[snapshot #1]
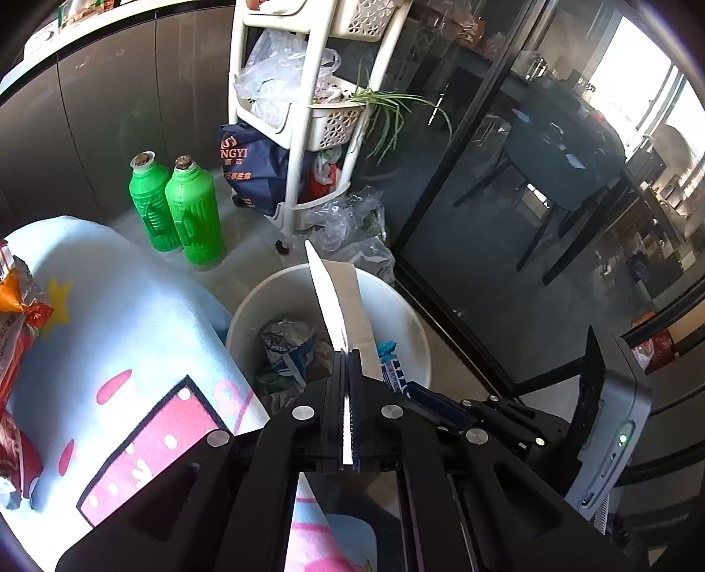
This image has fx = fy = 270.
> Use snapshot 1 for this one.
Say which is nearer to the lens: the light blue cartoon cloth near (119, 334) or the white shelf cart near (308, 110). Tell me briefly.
The light blue cartoon cloth is closest.
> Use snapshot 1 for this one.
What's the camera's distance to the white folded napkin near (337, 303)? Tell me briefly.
Its depth is about 0.140 m.
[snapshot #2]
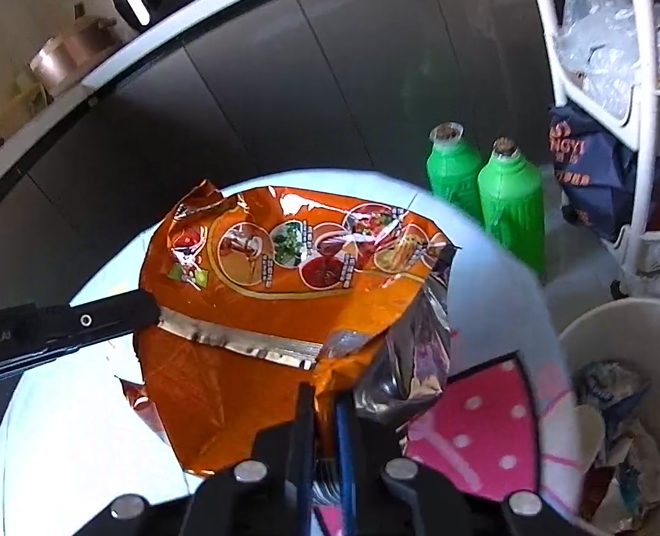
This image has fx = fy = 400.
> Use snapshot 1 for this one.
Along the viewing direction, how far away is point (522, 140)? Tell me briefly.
Estimated at 0.390 m.
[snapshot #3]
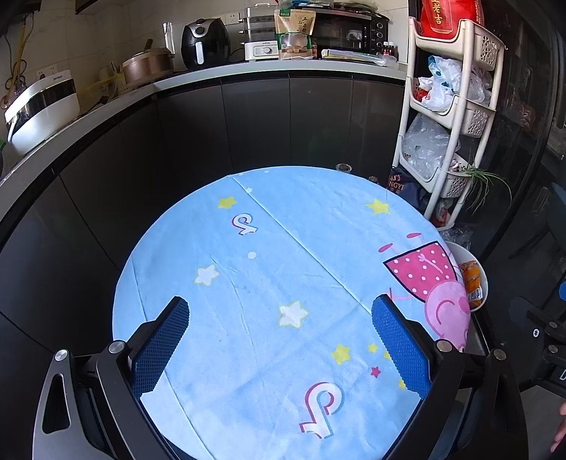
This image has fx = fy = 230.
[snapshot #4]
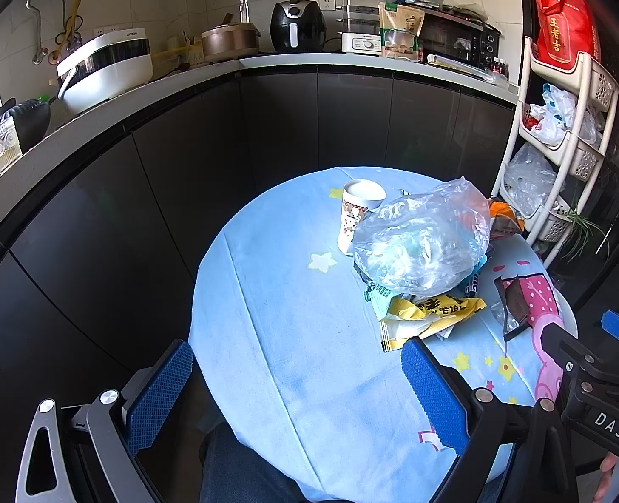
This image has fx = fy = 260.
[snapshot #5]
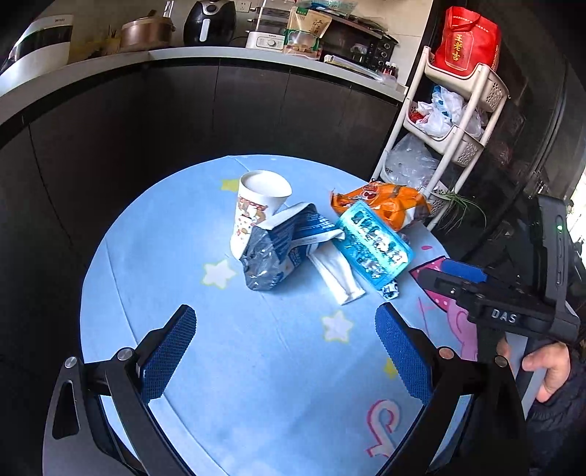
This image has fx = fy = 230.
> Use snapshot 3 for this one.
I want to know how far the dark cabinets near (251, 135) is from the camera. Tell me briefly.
Approximately 1.036 m.
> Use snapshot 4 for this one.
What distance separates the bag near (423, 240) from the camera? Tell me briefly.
Its depth is about 0.208 m.
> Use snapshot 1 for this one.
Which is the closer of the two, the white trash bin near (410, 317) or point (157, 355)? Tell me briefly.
It looks like point (157, 355) is nearer.
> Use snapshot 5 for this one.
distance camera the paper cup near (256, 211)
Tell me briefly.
Roughly 0.214 m.
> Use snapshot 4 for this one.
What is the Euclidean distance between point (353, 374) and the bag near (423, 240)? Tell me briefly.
0.142 m or so.
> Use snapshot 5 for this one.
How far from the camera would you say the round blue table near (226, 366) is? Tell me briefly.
That's 0.170 m.
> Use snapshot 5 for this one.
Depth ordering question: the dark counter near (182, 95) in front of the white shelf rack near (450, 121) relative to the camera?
No
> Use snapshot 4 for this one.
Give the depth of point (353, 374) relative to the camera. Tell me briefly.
Looks like 0.232 m.
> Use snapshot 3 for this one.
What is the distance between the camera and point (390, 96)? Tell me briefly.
Around 0.939 m.
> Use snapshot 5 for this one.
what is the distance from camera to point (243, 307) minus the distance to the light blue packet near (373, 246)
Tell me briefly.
Looks like -0.040 m.
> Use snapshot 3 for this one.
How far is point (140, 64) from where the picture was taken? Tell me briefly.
Point (140, 64) sits about 0.720 m away.
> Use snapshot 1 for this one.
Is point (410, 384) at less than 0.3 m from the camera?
Yes
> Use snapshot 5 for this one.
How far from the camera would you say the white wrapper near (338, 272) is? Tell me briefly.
It's 0.260 m away.
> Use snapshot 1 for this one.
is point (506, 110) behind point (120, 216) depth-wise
No
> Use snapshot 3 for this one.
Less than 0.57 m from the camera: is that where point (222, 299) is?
Yes
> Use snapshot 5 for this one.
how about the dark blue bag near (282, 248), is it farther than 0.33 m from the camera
No
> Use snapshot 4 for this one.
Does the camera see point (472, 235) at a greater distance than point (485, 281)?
No
